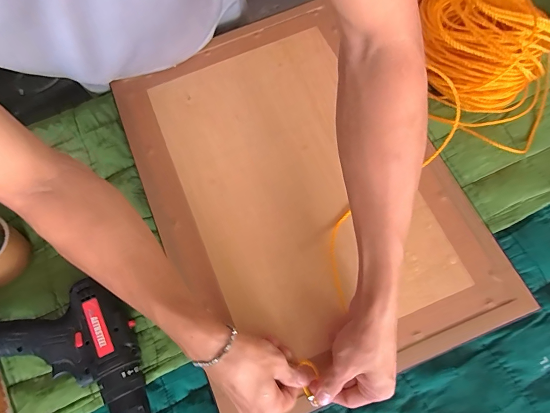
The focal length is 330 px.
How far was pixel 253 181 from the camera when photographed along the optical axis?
43.9 cm

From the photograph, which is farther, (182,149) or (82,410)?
(182,149)

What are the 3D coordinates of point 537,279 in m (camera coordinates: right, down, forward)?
(0.316, 0.090, 0.411)

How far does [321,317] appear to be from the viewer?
0.37m

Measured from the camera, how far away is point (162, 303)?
281mm

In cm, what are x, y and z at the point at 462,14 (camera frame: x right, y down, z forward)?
(23.2, -23.7, 43.9)

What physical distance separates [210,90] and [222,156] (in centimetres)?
11.0

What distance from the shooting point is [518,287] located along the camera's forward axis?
38.8 cm

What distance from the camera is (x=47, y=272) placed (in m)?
0.40

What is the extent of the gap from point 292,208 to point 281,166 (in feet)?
0.21

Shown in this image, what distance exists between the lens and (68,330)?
33.9 centimetres

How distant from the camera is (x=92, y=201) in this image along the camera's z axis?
11.74 inches

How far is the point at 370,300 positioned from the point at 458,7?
1.282ft

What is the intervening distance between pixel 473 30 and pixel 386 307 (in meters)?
0.37

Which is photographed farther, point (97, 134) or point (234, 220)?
point (97, 134)

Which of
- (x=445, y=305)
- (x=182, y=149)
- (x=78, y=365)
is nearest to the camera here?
(x=78, y=365)

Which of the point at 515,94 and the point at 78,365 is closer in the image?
the point at 78,365

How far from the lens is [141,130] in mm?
465

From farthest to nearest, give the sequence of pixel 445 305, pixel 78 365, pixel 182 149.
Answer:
1. pixel 182 149
2. pixel 445 305
3. pixel 78 365

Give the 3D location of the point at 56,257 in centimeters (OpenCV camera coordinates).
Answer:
(-28.7, 6.8, 40.6)

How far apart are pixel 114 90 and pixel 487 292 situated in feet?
1.86

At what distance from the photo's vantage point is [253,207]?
42.5 cm

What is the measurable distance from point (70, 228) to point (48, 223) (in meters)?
0.02
